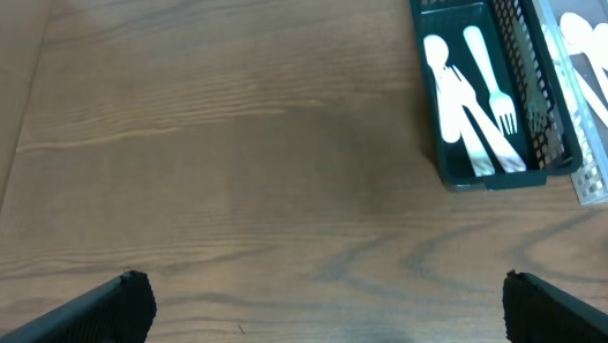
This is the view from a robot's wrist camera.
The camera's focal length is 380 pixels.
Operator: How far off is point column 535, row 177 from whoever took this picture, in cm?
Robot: 34.5 centimeters
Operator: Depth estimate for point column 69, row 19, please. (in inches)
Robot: 27.1 inches
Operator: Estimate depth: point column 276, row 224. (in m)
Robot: 0.471 meters
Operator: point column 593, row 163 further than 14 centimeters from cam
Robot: yes
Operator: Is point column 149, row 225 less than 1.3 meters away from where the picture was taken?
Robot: yes
